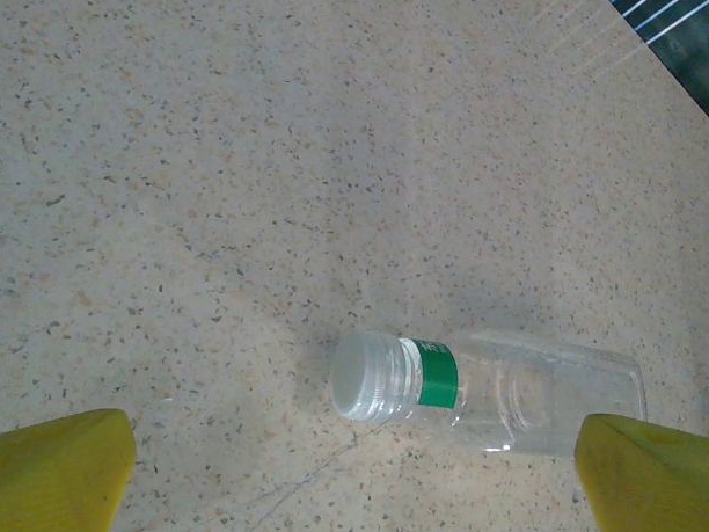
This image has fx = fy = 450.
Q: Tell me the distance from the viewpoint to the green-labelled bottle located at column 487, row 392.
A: approximately 8.0 inches
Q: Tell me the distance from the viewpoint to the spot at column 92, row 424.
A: approximately 3.2 inches
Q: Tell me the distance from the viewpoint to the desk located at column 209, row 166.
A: approximately 9.0 inches
